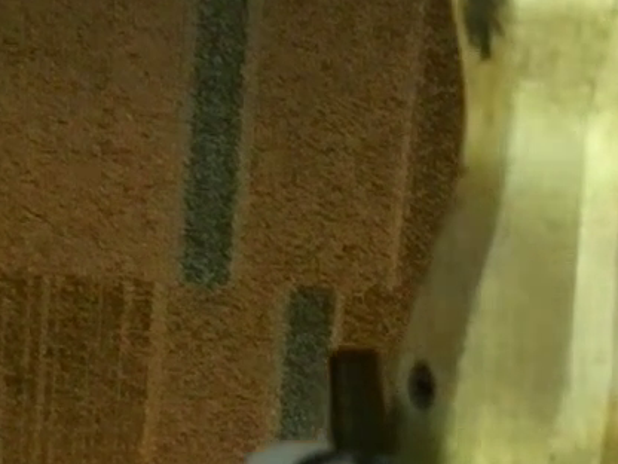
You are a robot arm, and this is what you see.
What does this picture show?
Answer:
A blurry close view of a brown, rough-textured surface with blue-green bands, with a pale yellowish object along the right side and a short dark brown piece near the bottom.
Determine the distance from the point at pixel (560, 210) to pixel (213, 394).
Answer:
33.9 in
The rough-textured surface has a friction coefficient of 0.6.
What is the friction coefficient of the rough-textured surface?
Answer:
The friction coefficient of the rough-textured surface is 0.6.
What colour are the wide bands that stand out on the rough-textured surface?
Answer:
Blue-green
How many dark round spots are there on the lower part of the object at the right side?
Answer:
One
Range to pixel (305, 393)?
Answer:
39.5 in
